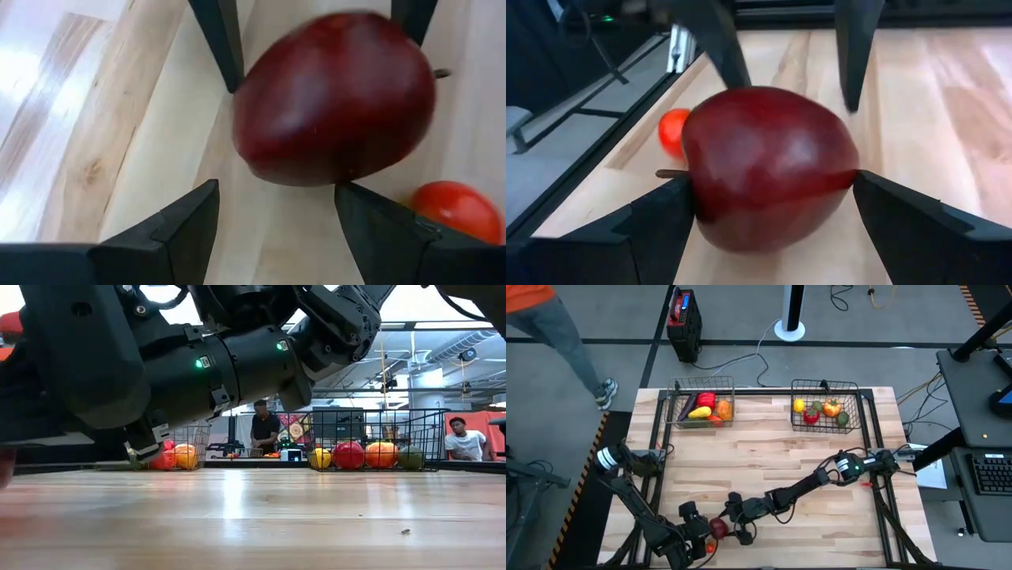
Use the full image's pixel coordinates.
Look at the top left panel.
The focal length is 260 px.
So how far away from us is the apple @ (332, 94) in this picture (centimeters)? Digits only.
8.0
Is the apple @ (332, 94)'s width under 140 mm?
yep
